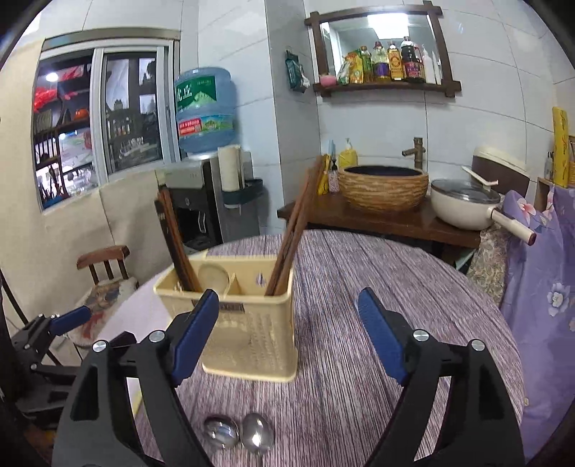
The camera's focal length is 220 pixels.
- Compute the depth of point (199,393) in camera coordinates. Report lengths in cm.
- Around 21.8 centimeters.
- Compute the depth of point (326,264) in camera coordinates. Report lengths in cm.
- Around 49.6 centimeters.
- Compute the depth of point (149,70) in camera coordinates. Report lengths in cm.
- Around 74.9 centimeters.
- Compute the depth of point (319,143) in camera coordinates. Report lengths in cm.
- Around 115.1 centimeters.
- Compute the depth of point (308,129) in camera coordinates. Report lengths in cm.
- Around 104.1 centimeters.
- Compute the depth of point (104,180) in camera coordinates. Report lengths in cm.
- Around 69.3 centimeters.
